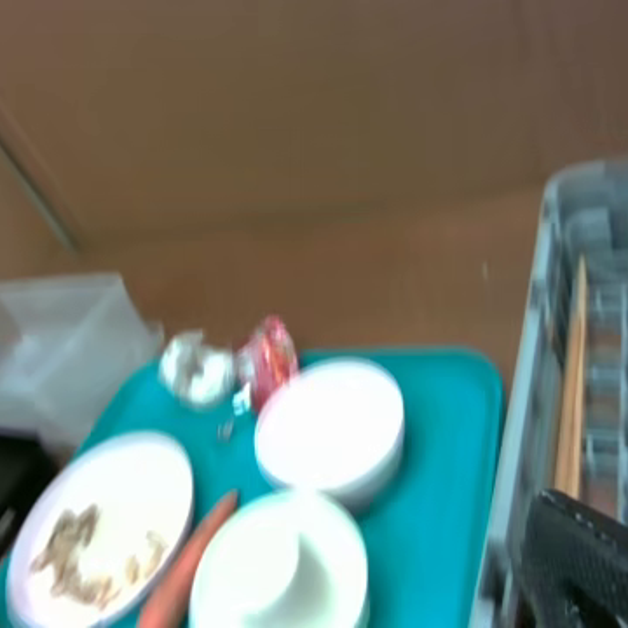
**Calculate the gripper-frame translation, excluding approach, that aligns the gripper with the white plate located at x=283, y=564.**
0.6 inches right and 7.5 inches down

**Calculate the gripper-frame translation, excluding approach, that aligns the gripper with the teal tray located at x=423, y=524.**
4.6 inches right and 8.9 inches down

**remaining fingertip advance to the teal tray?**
8.9 inches

